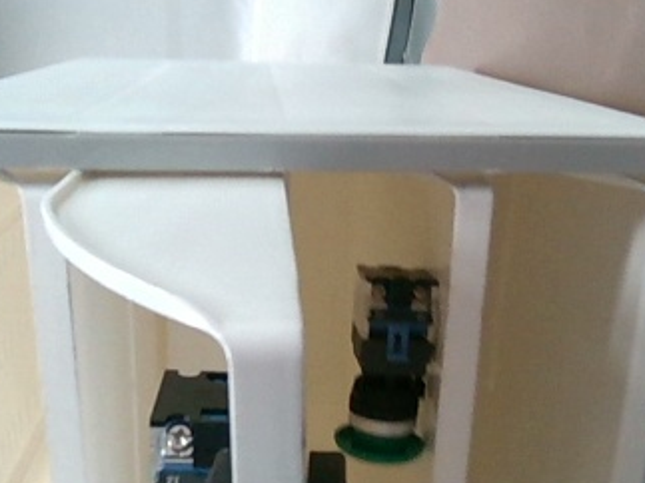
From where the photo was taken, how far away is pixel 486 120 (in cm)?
26.1

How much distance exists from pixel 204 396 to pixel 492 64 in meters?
0.34

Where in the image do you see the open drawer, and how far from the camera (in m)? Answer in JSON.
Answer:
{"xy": [260, 264], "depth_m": 0.162}

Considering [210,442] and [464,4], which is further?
[464,4]

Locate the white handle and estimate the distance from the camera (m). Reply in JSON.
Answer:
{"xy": [272, 402], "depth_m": 0.132}

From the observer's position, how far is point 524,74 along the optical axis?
463 millimetres

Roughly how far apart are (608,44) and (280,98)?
6.25 inches

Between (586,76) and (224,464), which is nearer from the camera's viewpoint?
(224,464)

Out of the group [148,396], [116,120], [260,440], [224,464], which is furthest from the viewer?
[148,396]

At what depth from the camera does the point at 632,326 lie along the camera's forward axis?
10.99 inches

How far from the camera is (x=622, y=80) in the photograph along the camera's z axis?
34.0 cm

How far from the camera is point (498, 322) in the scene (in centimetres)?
41.9

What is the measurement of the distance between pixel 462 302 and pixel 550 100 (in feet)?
0.40

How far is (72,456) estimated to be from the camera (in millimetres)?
258

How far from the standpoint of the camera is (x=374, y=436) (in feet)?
1.05

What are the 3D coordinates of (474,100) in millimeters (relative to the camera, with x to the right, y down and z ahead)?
(64, -59, 325)

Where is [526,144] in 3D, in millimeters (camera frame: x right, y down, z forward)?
(62, -30, 235)

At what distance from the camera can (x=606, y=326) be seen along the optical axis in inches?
11.80

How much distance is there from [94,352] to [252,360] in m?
0.14
